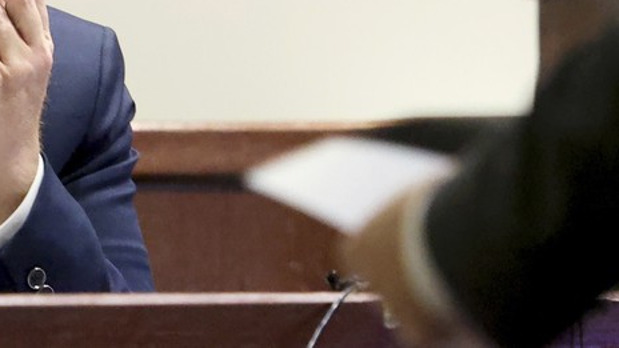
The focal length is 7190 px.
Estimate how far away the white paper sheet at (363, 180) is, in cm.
424.6
